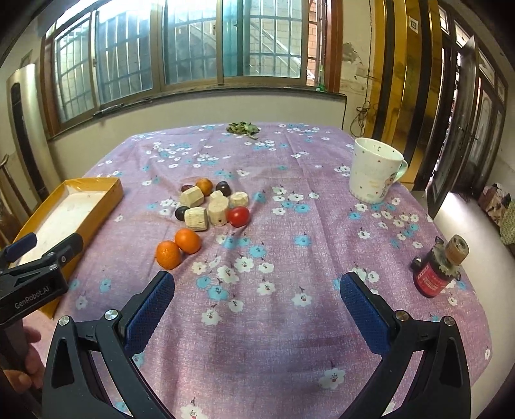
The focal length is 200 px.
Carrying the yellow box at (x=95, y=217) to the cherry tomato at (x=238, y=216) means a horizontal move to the right in the frame.
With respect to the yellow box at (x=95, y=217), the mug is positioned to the right in the frame.
